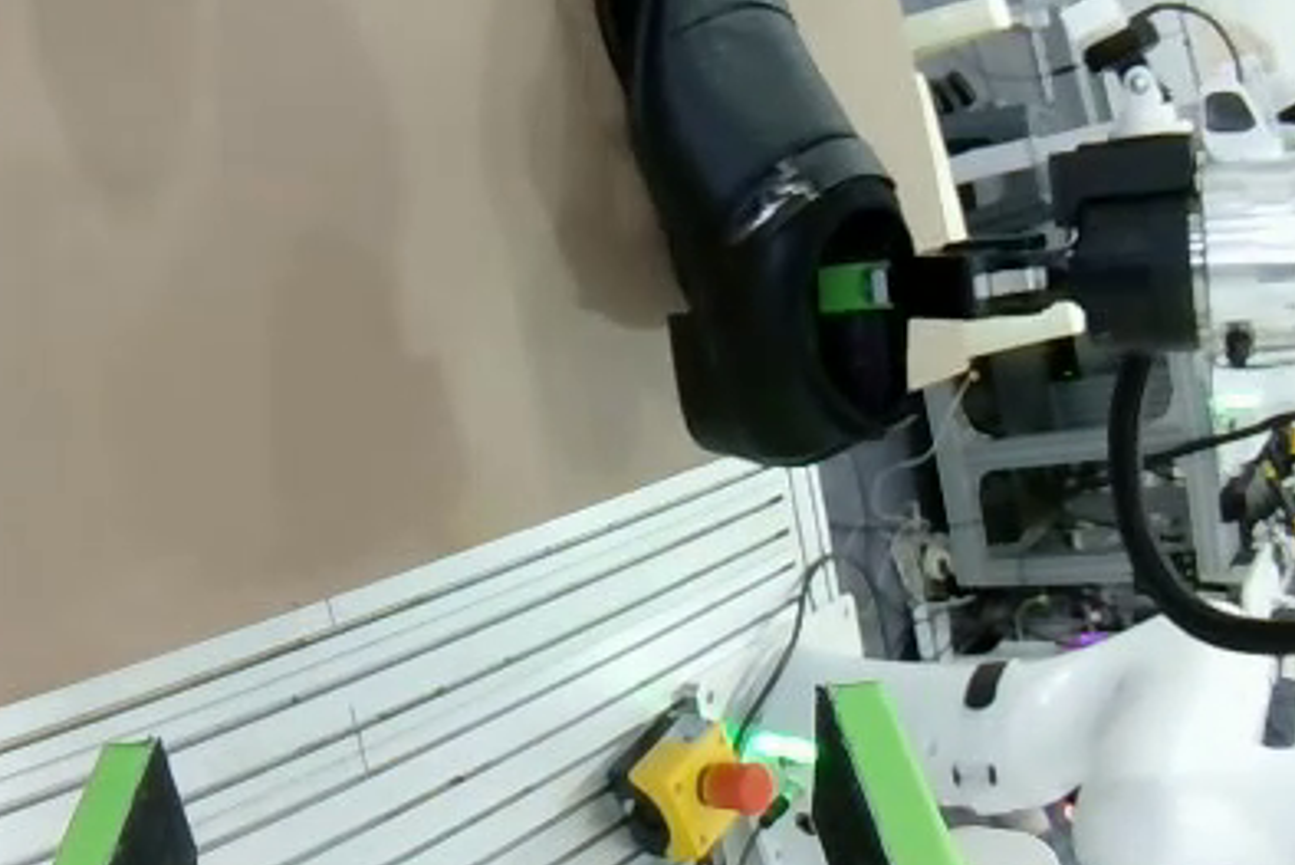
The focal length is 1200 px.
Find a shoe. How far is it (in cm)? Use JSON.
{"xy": [764, 182], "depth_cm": 48.2}
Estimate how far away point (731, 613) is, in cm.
93.9
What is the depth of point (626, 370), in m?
0.674
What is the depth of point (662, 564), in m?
0.888
